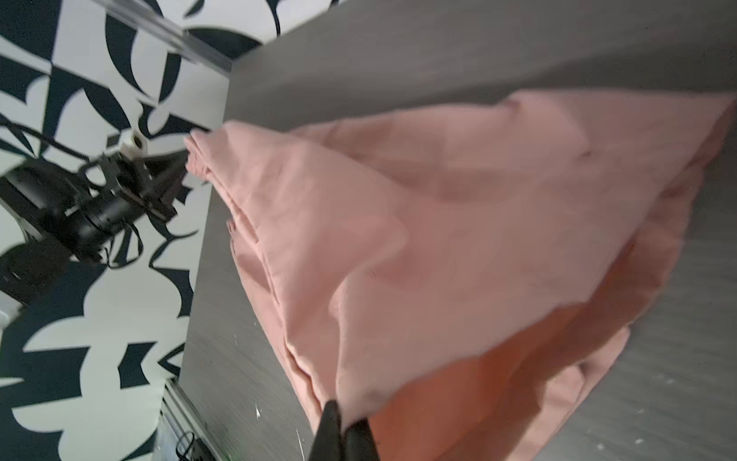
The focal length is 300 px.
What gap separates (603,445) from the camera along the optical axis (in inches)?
8.29

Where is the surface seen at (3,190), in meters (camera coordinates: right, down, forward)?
(-0.438, -0.045, 0.335)

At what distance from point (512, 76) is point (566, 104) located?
0.068 metres

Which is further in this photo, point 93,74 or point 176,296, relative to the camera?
point 176,296

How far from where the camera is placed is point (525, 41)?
0.287m

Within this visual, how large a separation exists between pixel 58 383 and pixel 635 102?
0.941 m

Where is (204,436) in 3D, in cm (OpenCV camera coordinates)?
(-31.8, 37.4, 55.3)

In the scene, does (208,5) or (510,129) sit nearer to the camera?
(510,129)

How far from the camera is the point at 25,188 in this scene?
1.134 feet

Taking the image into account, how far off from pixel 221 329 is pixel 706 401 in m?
0.643

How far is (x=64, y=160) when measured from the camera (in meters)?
0.526

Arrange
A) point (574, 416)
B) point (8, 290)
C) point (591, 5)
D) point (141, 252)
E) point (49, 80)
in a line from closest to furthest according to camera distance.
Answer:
1. point (574, 416)
2. point (591, 5)
3. point (8, 290)
4. point (49, 80)
5. point (141, 252)

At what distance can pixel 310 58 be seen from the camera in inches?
20.24

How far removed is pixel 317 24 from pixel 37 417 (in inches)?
34.17

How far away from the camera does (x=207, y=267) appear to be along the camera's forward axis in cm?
67.3

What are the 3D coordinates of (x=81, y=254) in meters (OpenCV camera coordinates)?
(-0.393, 0.031, 0.388)

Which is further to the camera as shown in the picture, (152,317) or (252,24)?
(152,317)

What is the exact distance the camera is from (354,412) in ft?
0.266

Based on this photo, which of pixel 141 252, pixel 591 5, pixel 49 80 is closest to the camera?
pixel 591 5

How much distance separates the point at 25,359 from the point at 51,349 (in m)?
0.035

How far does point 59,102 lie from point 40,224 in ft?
0.985

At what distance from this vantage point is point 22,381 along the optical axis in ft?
1.684

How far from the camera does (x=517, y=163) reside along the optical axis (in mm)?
250
